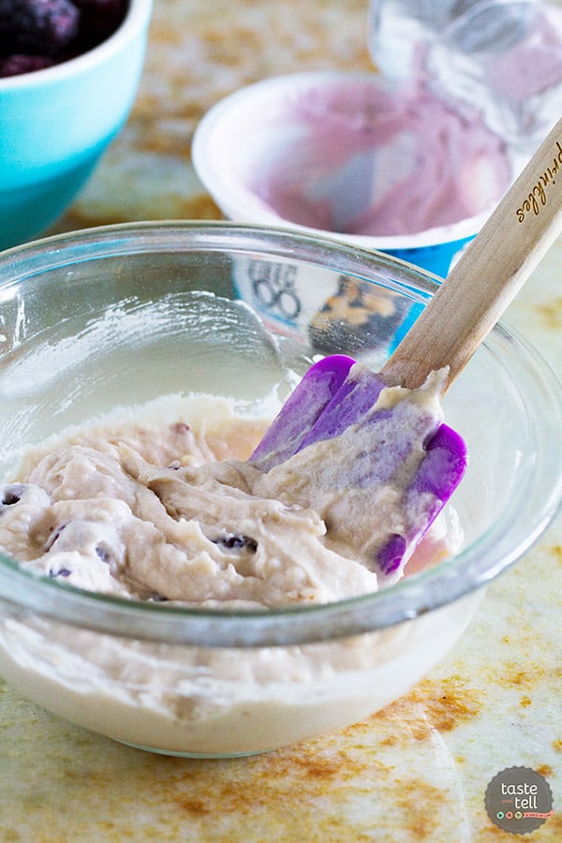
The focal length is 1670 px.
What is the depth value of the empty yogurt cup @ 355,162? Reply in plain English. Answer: Its depth is about 549 mm.
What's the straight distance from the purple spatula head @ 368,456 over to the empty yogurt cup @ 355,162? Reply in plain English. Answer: Estimated: 194 mm.
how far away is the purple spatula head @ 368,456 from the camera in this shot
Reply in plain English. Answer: I'd estimate 380 mm.
